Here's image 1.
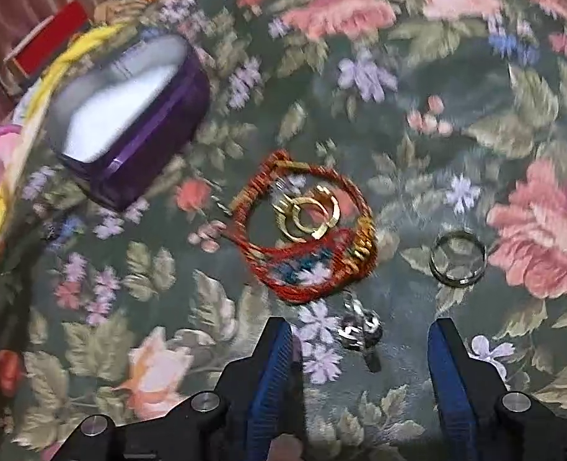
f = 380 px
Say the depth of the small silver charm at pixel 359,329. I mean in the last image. roughly 12.3 centimetres
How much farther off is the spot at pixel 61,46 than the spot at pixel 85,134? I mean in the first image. roughly 73.0 centimetres
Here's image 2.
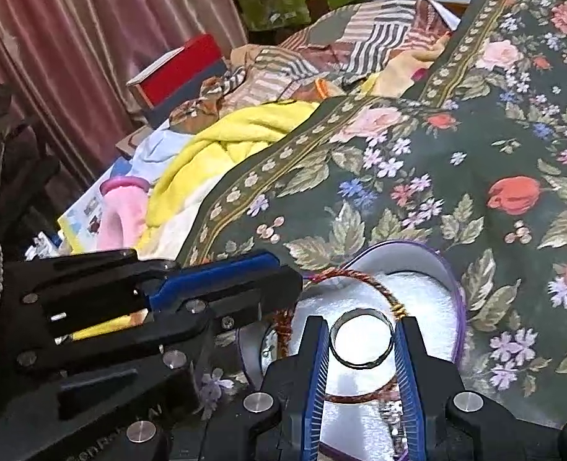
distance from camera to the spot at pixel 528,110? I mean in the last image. roughly 31.6 centimetres
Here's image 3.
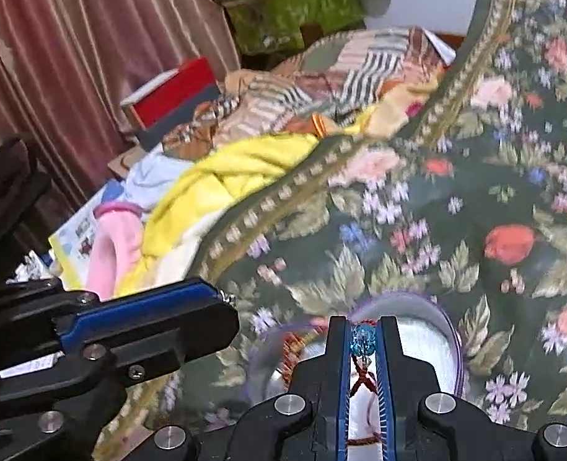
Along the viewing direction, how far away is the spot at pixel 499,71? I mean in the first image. roughly 13.9 centimetres
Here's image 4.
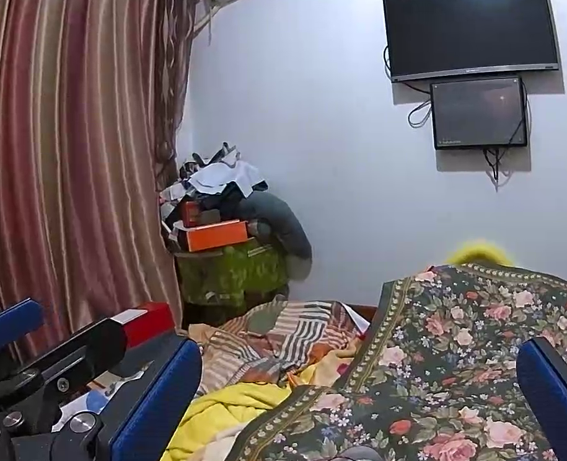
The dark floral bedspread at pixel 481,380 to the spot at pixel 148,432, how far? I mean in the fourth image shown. roughly 62.6 centimetres
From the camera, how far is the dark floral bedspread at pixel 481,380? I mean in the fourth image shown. roughly 55.3 centimetres
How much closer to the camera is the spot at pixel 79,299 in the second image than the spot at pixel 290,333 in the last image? 111.6 centimetres
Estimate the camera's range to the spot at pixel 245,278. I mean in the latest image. roughly 178.1 centimetres
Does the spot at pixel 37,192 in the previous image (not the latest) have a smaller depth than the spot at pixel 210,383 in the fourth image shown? no
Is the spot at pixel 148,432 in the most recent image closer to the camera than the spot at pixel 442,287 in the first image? yes
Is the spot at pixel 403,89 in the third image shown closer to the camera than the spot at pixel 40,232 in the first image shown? no
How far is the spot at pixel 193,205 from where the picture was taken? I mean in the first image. roughly 16.9 centimetres
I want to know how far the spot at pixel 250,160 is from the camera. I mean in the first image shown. roughly 17.6 centimetres
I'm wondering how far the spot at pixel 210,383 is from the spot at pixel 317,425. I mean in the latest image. roughly 50.5 centimetres
